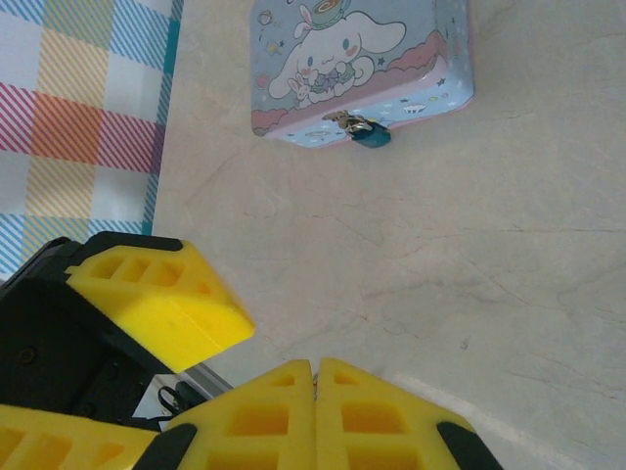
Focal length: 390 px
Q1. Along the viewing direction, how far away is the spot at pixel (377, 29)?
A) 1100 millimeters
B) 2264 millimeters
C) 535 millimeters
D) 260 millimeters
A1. D

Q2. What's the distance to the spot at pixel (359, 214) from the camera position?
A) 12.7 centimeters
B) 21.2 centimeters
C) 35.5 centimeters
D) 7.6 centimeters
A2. C

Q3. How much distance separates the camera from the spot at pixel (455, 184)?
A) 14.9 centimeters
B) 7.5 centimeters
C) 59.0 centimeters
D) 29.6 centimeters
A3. D

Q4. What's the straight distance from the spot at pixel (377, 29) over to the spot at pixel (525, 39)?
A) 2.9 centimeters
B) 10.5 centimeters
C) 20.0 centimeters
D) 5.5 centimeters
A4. B

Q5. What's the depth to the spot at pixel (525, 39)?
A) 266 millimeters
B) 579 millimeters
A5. A

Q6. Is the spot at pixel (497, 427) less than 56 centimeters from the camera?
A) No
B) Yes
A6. B

